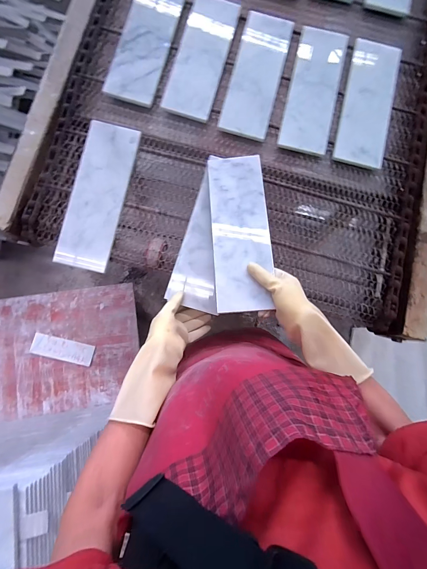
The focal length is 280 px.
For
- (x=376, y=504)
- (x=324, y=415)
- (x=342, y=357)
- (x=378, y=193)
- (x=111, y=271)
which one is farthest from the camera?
(x=111, y=271)

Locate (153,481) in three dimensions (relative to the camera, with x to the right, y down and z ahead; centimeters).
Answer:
(-4.2, 13.9, 19.4)

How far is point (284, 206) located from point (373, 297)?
27.4 cm

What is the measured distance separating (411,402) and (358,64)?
135.7 cm

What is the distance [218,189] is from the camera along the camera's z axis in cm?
54.0

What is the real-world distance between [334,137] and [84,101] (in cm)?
57.1

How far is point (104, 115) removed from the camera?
61.8 cm

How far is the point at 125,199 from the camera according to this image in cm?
58.2

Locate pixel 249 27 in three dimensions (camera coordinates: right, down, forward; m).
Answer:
(0.085, -0.612, 0.656)

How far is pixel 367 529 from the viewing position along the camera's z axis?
0.152 meters

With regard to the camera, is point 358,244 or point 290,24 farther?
point 290,24

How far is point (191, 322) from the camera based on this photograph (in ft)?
1.860

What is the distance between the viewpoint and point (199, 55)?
633 mm

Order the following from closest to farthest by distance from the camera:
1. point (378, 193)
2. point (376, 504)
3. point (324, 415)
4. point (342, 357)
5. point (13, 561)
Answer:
point (376, 504) → point (324, 415) → point (342, 357) → point (13, 561) → point (378, 193)

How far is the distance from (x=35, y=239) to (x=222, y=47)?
614 millimetres

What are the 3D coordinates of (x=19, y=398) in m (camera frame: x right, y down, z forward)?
(-0.740, 0.437, 1.051)

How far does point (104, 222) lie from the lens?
571 millimetres

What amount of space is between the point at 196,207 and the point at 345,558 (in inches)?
20.88

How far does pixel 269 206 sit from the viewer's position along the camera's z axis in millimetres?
610

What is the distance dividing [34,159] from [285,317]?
0.609 m

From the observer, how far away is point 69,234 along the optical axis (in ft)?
1.856

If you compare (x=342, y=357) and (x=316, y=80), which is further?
(x=316, y=80)
